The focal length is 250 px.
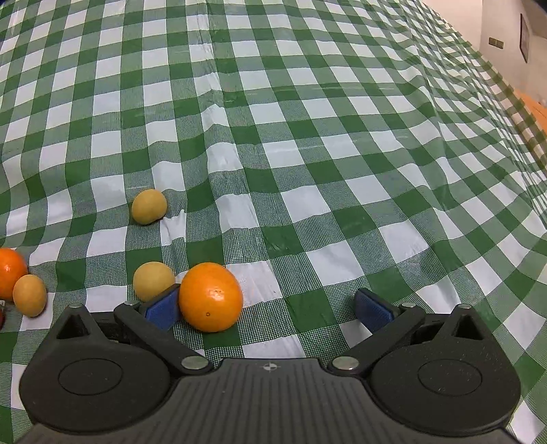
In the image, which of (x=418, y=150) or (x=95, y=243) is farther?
(x=418, y=150)

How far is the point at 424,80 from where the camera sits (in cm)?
29.1

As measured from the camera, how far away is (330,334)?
128mm

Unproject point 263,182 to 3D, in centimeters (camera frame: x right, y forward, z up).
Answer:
(-0.7, 20.6, 3.8)

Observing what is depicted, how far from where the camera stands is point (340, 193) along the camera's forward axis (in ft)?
0.670

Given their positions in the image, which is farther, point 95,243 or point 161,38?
point 161,38

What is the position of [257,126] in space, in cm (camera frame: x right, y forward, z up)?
(-1.4, 23.5, 9.9)

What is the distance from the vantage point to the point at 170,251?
166 mm

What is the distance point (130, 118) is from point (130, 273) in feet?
0.564

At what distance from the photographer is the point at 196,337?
0.406ft

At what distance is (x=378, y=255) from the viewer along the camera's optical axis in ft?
0.547

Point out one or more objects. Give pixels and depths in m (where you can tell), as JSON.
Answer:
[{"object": "plain orange", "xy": [210, 297], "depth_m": 0.118}, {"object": "wall", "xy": [505, 58]}]

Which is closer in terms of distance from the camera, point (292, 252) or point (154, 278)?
point (154, 278)

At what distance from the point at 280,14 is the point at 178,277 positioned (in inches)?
15.03

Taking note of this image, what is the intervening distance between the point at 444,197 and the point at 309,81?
0.656 feet

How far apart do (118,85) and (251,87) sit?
15.7cm

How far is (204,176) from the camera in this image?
0.208m

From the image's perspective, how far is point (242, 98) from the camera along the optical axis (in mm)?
249
